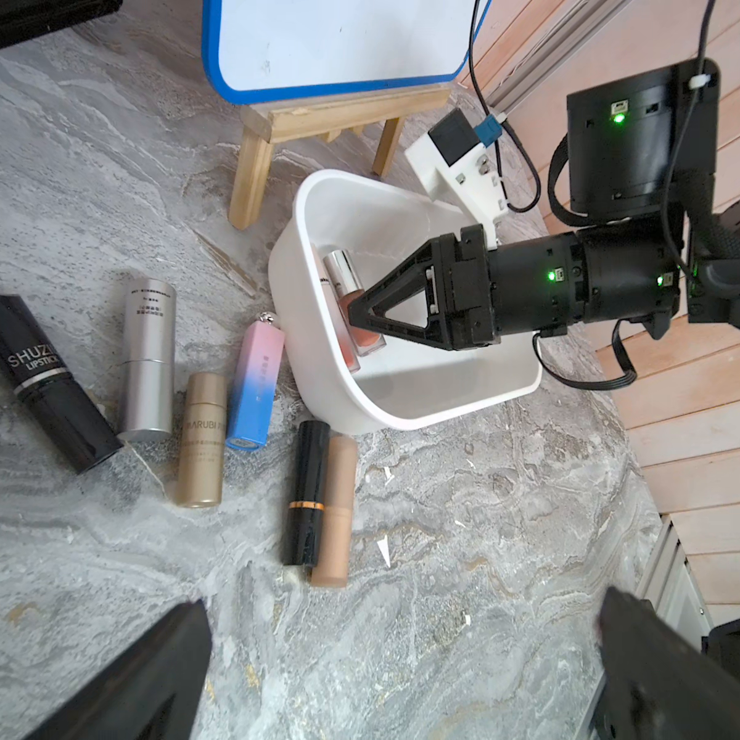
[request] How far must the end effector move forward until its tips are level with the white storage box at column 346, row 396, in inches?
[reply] roughly 5.2 inches
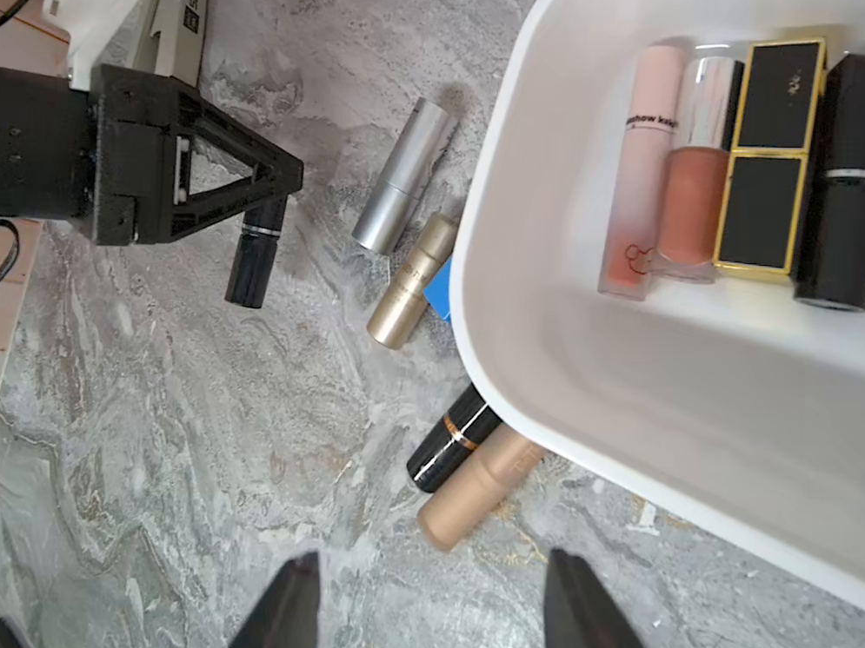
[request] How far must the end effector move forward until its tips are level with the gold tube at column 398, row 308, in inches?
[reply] roughly 7.1 inches
